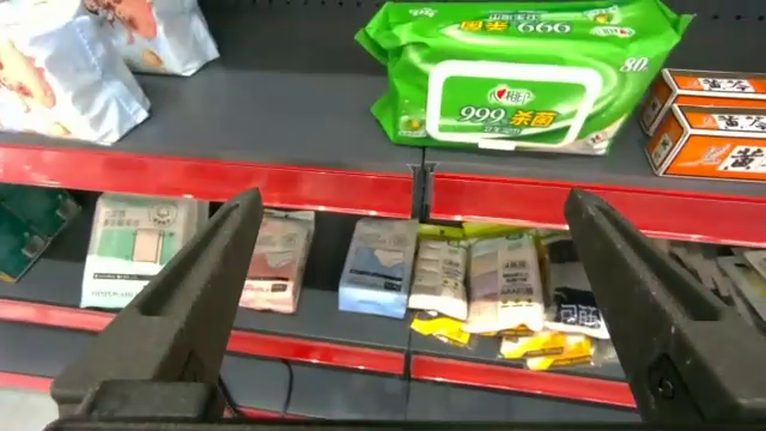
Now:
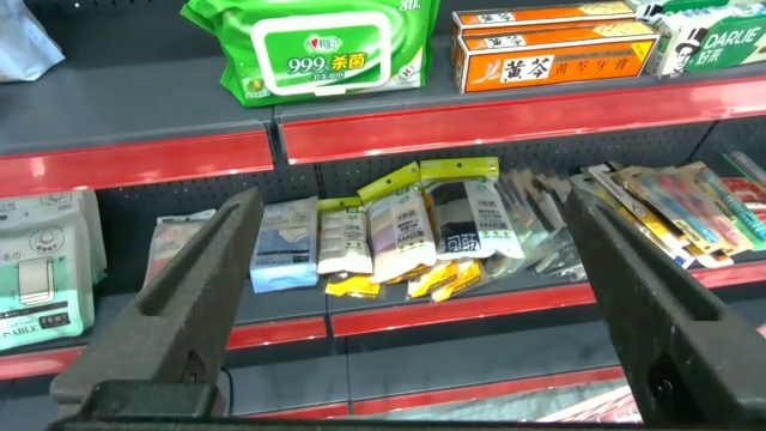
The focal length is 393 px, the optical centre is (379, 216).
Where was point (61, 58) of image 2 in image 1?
[216, 55]
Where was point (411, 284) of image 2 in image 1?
[505, 342]
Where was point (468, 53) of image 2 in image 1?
[689, 131]
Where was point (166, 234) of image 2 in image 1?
[266, 228]
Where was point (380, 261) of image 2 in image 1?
[476, 309]
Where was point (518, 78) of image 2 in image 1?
[745, 168]
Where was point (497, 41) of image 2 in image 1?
[731, 120]
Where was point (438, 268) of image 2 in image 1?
[542, 335]
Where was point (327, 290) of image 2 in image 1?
[412, 325]
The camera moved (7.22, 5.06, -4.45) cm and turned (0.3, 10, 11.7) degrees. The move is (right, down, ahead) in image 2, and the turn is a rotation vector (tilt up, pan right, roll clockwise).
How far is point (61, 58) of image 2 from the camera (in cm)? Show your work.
Same point in image 1: (216, 55)
Lens distortion: small
With the camera's turn undone = (216, 55) rotated by (-0.3, -10, -11.7) degrees = (96, 88)
Disparity in x = 96 - 61 = 35 px
Pixels from centre = 96 - 379 = -283 px
Depth = (focal length · move right - pixels from centre · move ahead) / disparity = (393 · 7.22 - (-283) · (-4.45)) / 35 = (2837.46 - 1259.35) / 35 = 1578.11 / 35 = 45.1 cm
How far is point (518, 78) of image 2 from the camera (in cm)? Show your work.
Same point in image 1: (745, 168)
Lens distortion: small
With the camera's turn undone = (745, 168) rotated by (-0.3, -10, -11.7) degrees = (620, 118)
Disparity in x = 620 - 518 = 102 px
Pixels from centre = 620 - 379 = 241 px
Depth = (focal length · move right - pixels from centre · move ahead) / disparity = (393 · 7.22 - 241 · (-4.45)) / 102 = (2837.46 - (-1072.45)) / 102 = 3909.91 / 102 = 38.3 cm
